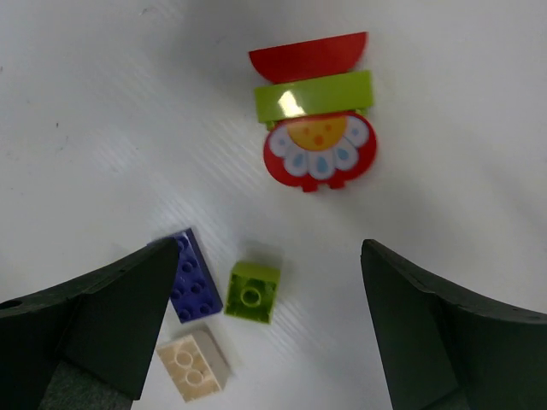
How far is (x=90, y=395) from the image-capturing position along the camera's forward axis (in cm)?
8.4

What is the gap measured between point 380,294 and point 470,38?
6.61 inches

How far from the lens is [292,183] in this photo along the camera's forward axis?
0.190m

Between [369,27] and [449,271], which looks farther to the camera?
[449,271]

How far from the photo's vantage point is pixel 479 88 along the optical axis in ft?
0.655

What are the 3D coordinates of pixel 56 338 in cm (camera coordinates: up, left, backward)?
(-2.9, 4.8, -7.1)

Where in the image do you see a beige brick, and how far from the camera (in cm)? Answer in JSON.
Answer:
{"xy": [193, 365], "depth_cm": 23.2}

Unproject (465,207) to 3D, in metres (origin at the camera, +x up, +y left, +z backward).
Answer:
(-0.003, -0.118, -0.214)

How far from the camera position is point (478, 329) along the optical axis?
0.197ft

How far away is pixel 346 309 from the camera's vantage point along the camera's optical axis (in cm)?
23.4

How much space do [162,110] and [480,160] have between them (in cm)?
20.6

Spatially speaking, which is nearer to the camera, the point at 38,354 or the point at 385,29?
the point at 38,354

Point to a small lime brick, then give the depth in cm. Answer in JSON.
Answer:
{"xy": [252, 292], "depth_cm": 22.2}

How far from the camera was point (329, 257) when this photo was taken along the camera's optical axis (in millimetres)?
228

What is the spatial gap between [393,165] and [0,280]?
30.5 cm

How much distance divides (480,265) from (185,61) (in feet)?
0.768

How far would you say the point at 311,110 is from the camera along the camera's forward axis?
0.182 m

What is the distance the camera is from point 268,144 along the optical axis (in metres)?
0.188

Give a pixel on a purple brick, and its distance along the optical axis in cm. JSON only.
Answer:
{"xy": [190, 275], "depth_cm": 23.0}

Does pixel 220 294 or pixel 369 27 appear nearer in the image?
pixel 369 27
